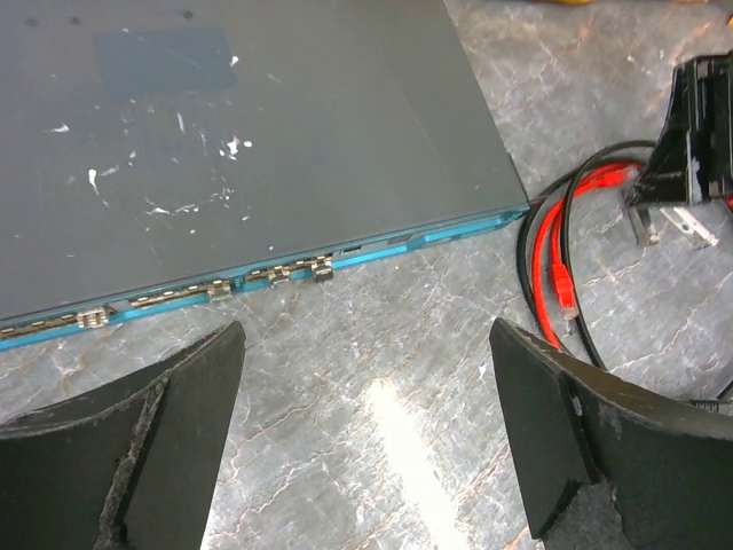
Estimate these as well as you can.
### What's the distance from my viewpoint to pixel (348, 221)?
Looks like 28.6 cm.

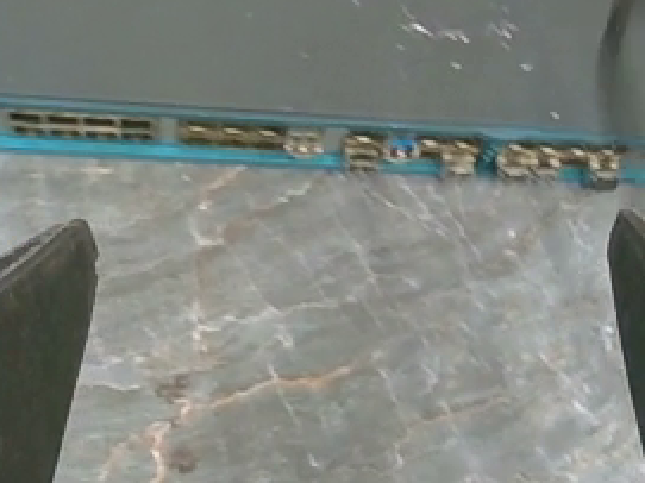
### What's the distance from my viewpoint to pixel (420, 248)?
Looks like 40.0 cm.

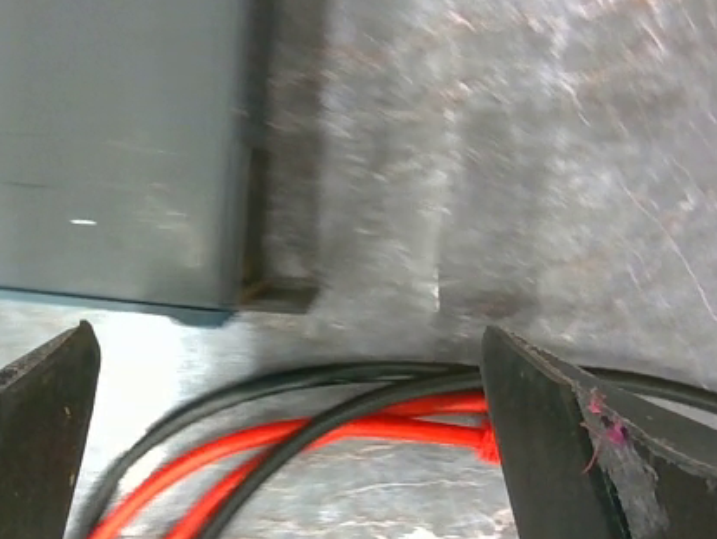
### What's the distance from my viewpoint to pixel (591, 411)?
Looks like 10.0 cm.

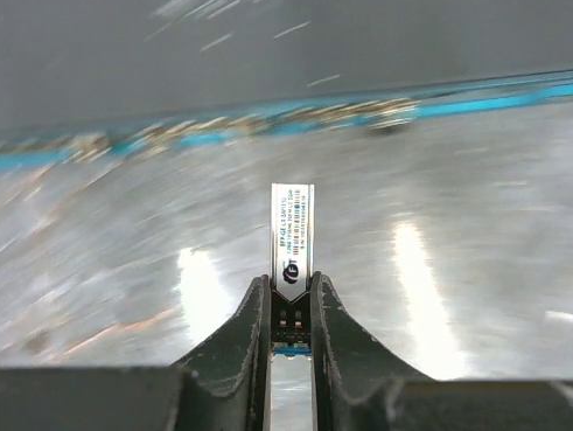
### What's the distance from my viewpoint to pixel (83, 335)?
Looks like 22.6 cm.

